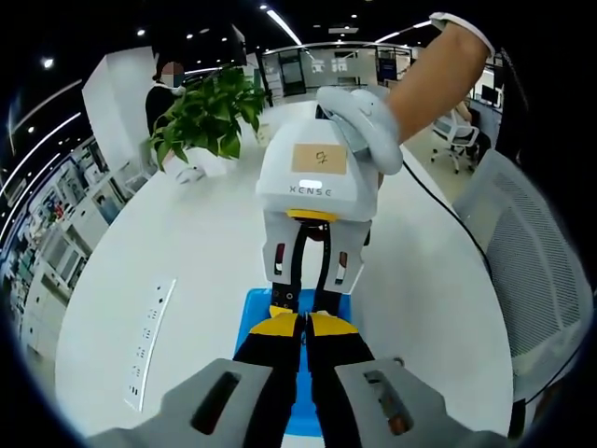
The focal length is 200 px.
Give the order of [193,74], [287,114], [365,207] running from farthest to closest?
[193,74], [287,114], [365,207]

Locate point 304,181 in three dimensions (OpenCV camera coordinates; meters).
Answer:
(0.001, -0.020, 0.088)

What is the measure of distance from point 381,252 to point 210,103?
1.707ft

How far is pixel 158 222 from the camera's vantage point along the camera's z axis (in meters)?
0.473

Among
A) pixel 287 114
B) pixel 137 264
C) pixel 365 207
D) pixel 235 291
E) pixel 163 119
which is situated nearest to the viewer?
pixel 365 207

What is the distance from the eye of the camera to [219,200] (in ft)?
1.604

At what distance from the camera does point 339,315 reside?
198 mm

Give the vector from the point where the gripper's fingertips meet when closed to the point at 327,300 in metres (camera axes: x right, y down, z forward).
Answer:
(0.017, 0.003, 0.039)

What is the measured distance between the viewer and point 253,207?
1.436 ft

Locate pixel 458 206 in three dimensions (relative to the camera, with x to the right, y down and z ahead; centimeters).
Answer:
(33.9, -4.1, 33.2)

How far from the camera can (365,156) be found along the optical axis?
9.7cm

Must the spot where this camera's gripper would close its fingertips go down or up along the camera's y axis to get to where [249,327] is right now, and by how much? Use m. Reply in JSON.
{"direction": "down", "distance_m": 0.059}

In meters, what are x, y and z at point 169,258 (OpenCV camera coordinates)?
(-0.295, 0.072, 0.360)

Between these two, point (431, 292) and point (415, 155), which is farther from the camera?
point (415, 155)

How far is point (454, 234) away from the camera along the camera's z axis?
29.1 cm

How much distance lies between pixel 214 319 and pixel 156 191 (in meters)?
0.671

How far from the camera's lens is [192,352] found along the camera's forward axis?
21.4 centimetres

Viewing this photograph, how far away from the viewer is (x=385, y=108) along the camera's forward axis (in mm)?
79

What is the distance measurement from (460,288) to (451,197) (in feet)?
5.509

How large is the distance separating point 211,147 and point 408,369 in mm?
595

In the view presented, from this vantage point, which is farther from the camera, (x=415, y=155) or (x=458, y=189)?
(x=415, y=155)

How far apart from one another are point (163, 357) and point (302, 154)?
0.349m

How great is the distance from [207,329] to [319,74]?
6.569 metres

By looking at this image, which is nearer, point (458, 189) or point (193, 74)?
point (458, 189)

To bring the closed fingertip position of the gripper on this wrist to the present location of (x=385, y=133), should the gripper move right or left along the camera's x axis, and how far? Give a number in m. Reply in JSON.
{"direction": "right", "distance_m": 0.036}

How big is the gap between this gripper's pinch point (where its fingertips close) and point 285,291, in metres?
0.049

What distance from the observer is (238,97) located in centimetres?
45.2
